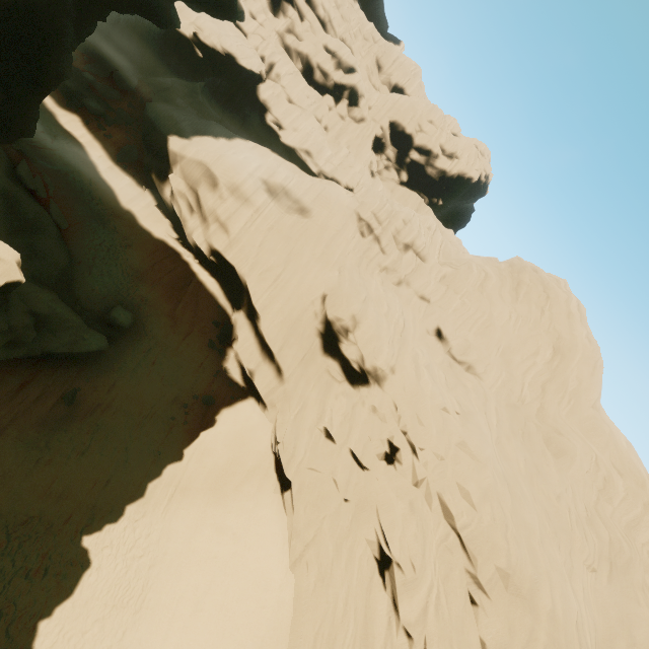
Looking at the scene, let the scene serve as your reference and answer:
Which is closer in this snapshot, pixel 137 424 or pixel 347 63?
pixel 137 424

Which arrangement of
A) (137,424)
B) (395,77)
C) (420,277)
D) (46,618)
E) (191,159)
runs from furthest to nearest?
(395,77)
(420,277)
(191,159)
(137,424)
(46,618)

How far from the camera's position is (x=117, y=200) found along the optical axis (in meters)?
24.1

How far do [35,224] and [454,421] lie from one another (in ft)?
82.8

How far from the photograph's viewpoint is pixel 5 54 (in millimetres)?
11336

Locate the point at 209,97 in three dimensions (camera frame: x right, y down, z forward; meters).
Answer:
(-11.19, -22.04, 31.56)

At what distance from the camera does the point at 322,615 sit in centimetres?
1498

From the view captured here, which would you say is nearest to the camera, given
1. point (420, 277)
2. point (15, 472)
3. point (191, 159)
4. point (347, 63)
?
point (15, 472)

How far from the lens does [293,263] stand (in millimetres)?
24438

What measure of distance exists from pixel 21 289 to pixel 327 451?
672 inches

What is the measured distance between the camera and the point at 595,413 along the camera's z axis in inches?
944

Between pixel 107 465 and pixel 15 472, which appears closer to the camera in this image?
pixel 15 472

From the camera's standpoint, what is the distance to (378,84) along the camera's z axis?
139 feet

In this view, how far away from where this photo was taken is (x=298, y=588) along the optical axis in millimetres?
15680

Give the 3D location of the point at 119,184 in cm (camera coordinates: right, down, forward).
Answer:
(-1579, -1080, 2495)

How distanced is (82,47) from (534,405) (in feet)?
152

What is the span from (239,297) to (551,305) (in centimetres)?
2590

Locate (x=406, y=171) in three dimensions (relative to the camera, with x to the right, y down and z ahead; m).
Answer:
(9.64, -18.02, 38.31)

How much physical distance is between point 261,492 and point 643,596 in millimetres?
21512

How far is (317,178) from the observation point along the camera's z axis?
28.5 m

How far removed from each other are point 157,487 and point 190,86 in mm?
35059

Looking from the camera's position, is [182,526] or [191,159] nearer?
[182,526]

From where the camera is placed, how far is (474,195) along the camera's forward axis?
4669 centimetres
